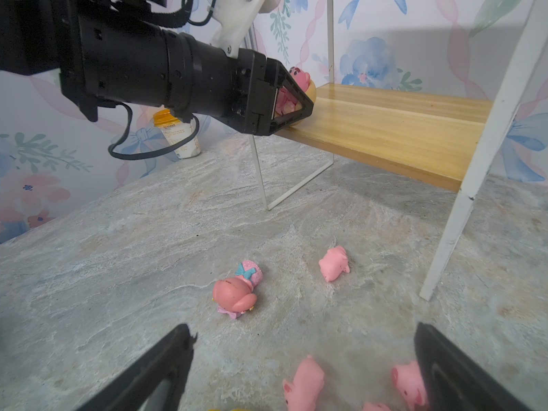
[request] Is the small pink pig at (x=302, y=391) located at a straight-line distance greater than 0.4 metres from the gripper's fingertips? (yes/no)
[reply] no
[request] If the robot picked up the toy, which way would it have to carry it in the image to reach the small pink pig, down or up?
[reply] down
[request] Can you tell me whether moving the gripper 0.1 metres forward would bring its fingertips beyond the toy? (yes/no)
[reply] no
